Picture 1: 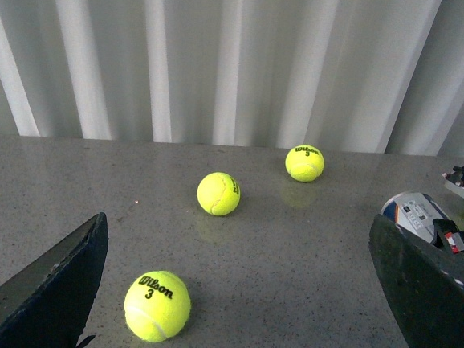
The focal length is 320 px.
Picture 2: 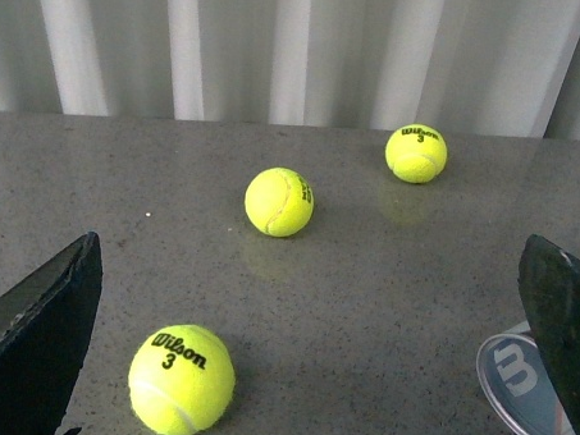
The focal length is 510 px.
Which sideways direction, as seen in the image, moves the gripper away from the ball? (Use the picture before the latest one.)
right
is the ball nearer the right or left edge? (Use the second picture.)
left
